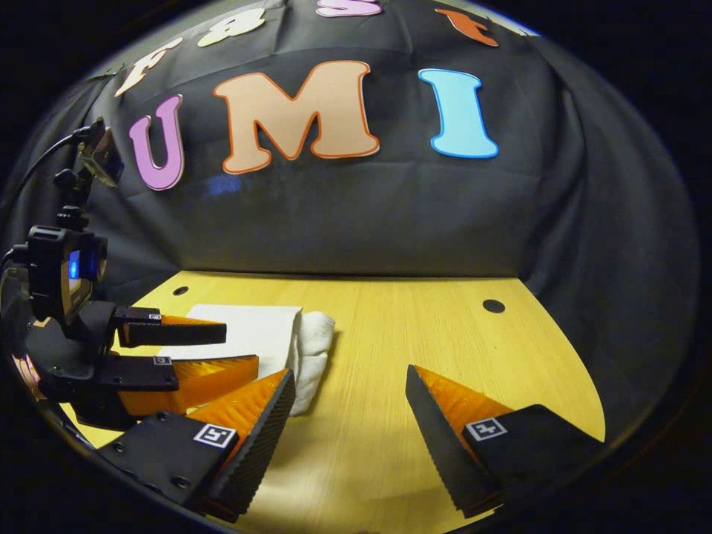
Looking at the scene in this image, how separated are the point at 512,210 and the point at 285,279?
64.3 centimetres

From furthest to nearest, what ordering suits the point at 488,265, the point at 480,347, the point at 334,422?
1. the point at 488,265
2. the point at 480,347
3. the point at 334,422

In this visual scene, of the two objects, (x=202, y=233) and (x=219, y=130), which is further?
(x=202, y=233)

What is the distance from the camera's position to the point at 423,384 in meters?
0.118

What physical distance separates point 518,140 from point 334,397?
0.691m

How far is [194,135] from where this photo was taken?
415 millimetres

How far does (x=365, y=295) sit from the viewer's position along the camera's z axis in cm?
56.0

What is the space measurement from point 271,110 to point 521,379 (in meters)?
0.756

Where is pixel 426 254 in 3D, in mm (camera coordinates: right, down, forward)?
(173, -34, 560)

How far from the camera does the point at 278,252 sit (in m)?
0.612

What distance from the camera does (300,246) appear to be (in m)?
0.595

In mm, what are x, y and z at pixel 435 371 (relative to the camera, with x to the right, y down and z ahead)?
(127, 185, 325)

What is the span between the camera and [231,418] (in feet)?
0.247

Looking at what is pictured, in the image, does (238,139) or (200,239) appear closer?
(238,139)

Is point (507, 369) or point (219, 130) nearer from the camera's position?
point (507, 369)

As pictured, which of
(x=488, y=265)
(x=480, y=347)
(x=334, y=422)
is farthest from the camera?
(x=488, y=265)

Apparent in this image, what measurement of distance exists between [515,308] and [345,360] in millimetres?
387

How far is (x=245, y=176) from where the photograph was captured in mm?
491

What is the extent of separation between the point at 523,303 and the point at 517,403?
29.5 centimetres

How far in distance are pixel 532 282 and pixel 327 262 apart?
1.912 ft

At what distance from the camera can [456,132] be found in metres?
0.404

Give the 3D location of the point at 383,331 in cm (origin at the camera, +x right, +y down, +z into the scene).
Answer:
(5.4, 13.9, 43.2)

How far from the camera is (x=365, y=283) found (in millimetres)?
610
